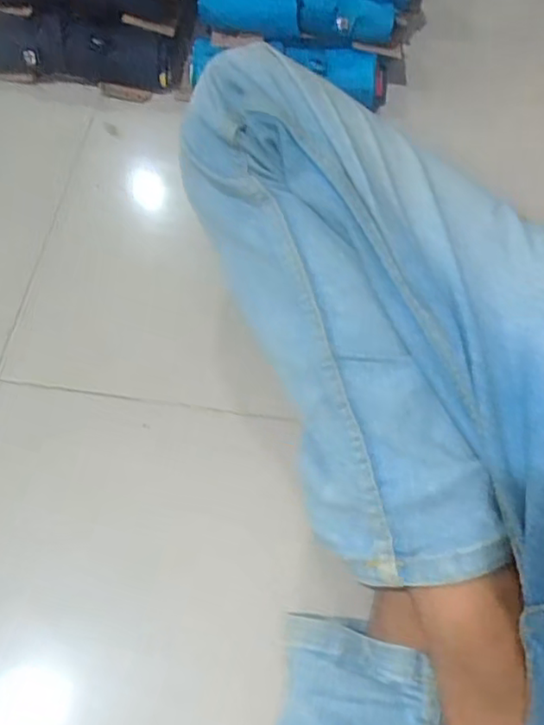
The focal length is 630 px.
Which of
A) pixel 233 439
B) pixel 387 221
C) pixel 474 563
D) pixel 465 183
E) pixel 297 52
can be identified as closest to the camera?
pixel 474 563

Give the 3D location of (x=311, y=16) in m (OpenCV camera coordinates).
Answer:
(0.037, -0.328, 0.589)

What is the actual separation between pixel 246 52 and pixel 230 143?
6.5 centimetres

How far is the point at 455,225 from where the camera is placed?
388 mm

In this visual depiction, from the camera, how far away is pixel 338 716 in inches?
12.98

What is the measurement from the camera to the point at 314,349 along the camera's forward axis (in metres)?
0.38

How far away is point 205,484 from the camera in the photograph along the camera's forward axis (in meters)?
0.46

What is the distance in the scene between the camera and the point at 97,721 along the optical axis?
1.337ft

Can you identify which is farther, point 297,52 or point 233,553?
point 297,52

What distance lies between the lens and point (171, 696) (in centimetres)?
42.0

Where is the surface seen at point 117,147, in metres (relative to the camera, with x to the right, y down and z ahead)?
(-0.148, -0.206, 0.601)

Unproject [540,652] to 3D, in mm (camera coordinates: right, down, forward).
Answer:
(121, 130, 286)

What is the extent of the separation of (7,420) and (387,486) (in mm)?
284

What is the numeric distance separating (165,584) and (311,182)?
0.29 metres

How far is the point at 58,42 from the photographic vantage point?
636 mm

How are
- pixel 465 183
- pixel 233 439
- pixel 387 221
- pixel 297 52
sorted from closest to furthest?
pixel 387 221 → pixel 465 183 → pixel 233 439 → pixel 297 52

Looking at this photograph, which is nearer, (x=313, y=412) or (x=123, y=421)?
(x=313, y=412)

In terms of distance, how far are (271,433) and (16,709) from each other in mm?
237

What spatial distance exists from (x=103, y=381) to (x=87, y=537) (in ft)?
0.37

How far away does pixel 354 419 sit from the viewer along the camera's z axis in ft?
1.19

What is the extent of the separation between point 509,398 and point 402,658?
152mm

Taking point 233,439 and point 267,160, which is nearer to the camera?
point 267,160

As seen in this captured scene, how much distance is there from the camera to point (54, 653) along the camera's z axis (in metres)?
0.42
